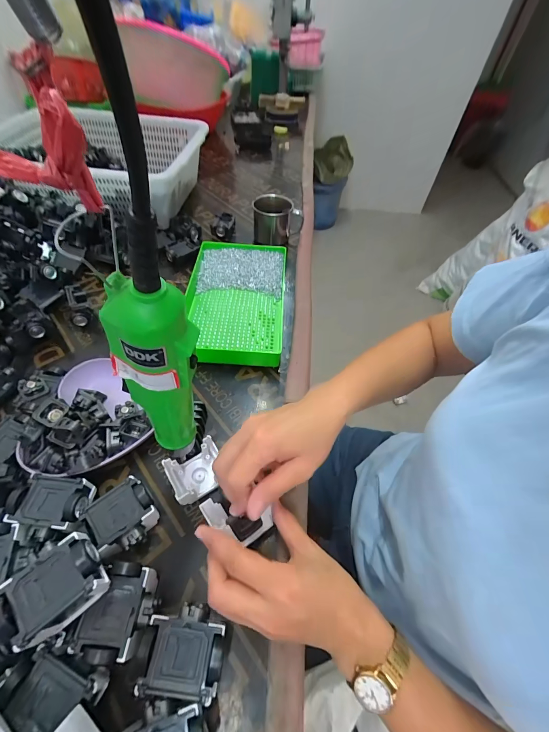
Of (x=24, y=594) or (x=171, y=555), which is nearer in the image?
(x=24, y=594)

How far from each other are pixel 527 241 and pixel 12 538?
1443 millimetres

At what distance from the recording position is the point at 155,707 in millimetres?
212

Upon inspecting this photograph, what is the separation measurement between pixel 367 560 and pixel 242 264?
469 millimetres

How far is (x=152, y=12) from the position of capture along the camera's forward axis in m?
1.265

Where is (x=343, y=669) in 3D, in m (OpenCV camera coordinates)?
(0.053, 0.234, 0.236)

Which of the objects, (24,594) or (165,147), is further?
(165,147)

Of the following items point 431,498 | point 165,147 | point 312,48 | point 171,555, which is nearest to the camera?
point 431,498

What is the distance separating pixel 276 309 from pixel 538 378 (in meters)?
0.337

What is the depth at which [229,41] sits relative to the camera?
44.17 inches

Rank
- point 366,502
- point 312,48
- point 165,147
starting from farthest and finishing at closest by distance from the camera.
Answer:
point 312,48 > point 165,147 > point 366,502

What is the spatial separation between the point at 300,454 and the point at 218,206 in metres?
0.665

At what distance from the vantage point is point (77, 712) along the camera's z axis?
0.614 ft

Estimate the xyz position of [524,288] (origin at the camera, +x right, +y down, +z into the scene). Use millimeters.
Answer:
(215, -67, 264)

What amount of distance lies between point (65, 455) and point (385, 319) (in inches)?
69.45

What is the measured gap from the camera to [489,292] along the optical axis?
30.5 centimetres

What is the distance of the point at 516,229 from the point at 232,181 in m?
1.025

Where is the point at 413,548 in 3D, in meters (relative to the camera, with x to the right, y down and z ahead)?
(0.125, 0.164, 0.275)

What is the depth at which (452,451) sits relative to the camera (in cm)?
25.0

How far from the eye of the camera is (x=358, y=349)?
5.907 feet

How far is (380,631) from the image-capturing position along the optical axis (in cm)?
23.1

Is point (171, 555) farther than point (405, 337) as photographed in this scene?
No

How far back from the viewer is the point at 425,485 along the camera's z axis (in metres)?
0.271
